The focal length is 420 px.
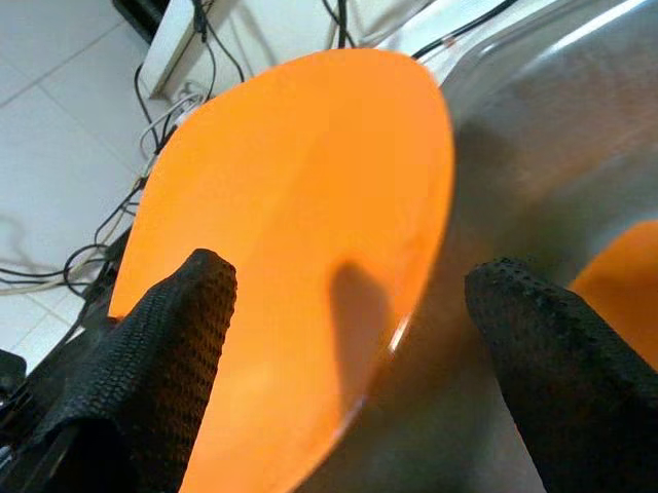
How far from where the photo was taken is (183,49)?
64.1 centimetres

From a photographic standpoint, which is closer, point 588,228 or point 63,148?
point 588,228

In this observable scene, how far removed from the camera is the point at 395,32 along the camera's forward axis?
41.7 centimetres

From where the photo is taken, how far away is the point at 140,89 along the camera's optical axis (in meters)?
0.76

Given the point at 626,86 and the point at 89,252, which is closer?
the point at 626,86

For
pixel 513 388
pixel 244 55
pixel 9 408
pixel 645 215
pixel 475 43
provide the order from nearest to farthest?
pixel 513 388
pixel 9 408
pixel 645 215
pixel 475 43
pixel 244 55

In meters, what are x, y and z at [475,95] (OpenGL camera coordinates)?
(0.091, 0.092, -0.254)

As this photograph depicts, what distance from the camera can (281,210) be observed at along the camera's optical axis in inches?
6.74

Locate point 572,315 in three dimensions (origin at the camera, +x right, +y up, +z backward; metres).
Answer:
(0.041, -0.012, -0.068)

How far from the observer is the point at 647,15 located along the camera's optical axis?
0.671 feet

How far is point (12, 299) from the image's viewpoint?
657 mm

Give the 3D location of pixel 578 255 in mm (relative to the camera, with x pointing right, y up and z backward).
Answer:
(157, -8, -256)

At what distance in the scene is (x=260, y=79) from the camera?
204mm

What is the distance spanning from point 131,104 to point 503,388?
32.63 inches

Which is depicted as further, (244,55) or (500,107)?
(244,55)

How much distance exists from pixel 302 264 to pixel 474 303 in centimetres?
6.5

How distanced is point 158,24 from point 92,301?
0.44 metres

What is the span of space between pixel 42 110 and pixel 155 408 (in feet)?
2.66

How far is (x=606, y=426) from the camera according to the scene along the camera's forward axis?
0.195 ft

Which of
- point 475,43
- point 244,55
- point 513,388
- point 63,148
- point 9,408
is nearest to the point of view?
point 513,388

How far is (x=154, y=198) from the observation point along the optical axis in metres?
0.26

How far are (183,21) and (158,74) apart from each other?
0.599 feet

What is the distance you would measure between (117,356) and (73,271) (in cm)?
75.2
